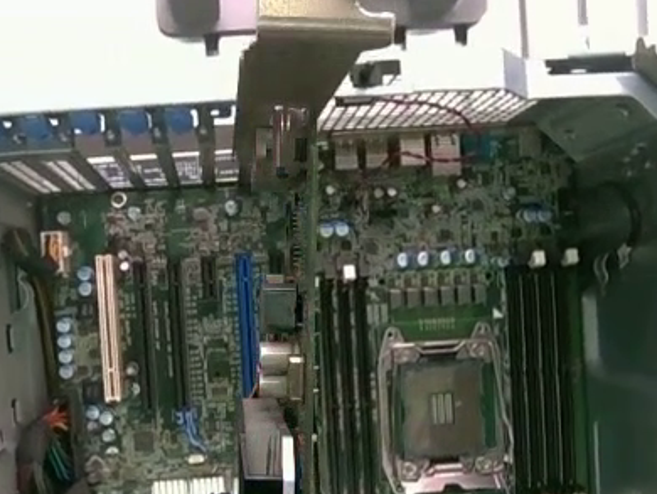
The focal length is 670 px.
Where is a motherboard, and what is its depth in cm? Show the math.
Position in the image: (443, 312)
Endpoints: (72, 398), (579, 368)
Size in the image = √((579 - 72)² + (398 - 368)²) = 508 px
Actual size ≈ 31.0 cm
Depth = focal length × actual size / size in the image = 670 × 31.0 / 508 = 40.9 cm
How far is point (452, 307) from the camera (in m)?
0.40
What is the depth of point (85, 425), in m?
0.40
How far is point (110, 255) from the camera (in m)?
0.39
